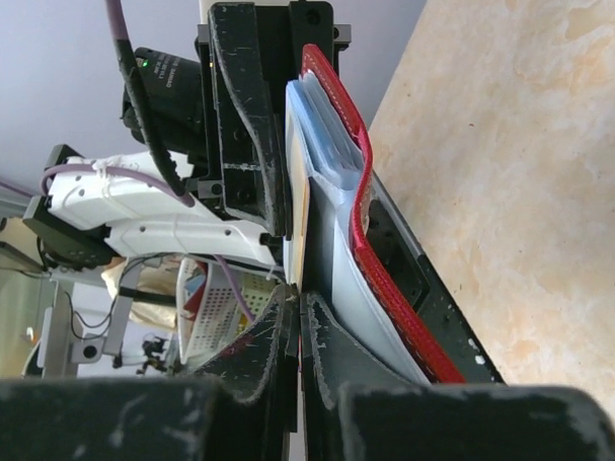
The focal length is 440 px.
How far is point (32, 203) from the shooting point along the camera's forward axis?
0.439 metres

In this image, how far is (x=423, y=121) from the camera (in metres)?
0.544

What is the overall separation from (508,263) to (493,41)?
239 millimetres

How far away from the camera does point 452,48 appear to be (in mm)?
517

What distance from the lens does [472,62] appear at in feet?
1.536

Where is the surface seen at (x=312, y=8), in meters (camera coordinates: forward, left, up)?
(0.211, -0.002, 0.107)

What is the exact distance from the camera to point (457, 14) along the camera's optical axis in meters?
0.527

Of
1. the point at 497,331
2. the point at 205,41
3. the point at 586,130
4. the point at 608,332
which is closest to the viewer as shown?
the point at 205,41

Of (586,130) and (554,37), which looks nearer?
(586,130)

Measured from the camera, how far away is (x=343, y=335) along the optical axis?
0.320 feet

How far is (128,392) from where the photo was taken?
0.034 m

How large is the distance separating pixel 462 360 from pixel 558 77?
24.4 centimetres

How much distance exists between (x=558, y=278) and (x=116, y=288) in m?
0.743

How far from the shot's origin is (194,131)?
0.296m

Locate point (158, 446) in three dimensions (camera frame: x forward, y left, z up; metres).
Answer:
(0.031, 0.011, -0.015)

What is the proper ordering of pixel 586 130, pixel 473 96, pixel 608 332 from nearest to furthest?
1. pixel 608 332
2. pixel 586 130
3. pixel 473 96

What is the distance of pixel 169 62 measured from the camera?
286 mm

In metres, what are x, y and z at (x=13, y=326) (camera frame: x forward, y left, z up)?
(4.058, 2.740, -0.898)

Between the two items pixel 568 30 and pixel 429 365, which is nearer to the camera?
pixel 429 365

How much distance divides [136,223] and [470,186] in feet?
1.150

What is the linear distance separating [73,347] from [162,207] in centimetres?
49.1

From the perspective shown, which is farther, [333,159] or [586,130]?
[586,130]

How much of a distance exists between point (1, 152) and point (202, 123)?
0.593 metres
